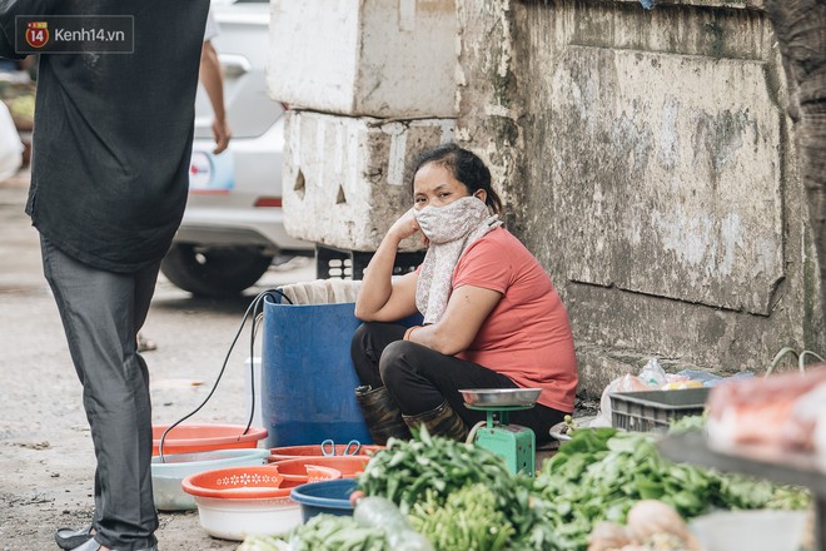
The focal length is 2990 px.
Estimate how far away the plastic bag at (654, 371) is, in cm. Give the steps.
Opposite edges: (643, 365), (664, 385)
True size ≈ 9.3 cm
Size in pixels = √((664 - 643)² + (385 - 365)²) = 29 px
Depth = focal length × true size / size in pixels = 2990 × 9.3 / 29 = 958.9 cm
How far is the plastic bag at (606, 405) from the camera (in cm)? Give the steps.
Opposite edges: (638, 377), (591, 425)
True size ≈ 21.1 cm
Size in pixels = √((638 - 591)² + (425 - 377)²) = 67 px
Depth = focal length × true size / size in pixels = 2990 × 21.1 / 67 = 941.6 cm
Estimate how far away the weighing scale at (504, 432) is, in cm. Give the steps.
Opposite edges: (514, 388), (514, 474)
True size ≈ 25.6 cm
Size in pixels = 474 - 388 = 86 px
Depth = focal length × true size / size in pixels = 2990 × 25.6 / 86 = 890.0 cm
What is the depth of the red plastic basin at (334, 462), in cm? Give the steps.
Opposite edges: (269, 464), (368, 462)
True size ≈ 31.9 cm
Size in pixels = √((368 - 269)² + (464 - 462)²) = 99 px
Depth = focal length × true size / size in pixels = 2990 × 31.9 / 99 = 963.4 cm
